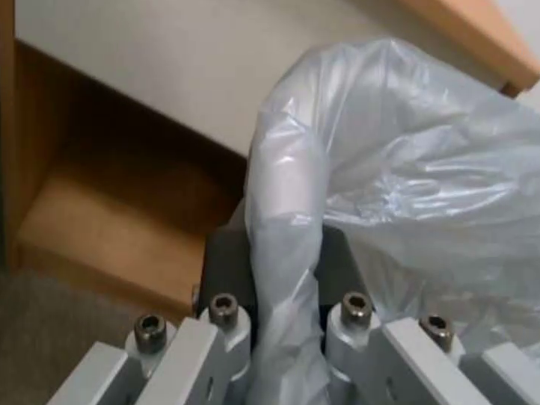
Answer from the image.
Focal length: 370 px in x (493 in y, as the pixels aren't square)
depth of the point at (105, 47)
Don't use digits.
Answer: Ten inches.
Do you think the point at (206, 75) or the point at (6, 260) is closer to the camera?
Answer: The point at (206, 75).
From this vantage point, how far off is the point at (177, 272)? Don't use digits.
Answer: Twenty inches.
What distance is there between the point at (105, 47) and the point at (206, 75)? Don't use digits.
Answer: Three inches.
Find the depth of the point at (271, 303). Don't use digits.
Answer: Four inches.
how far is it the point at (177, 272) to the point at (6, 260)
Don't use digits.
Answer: Nine inches.
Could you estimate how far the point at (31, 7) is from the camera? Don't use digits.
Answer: Ten inches.
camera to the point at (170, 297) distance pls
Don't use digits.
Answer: Nineteen inches.
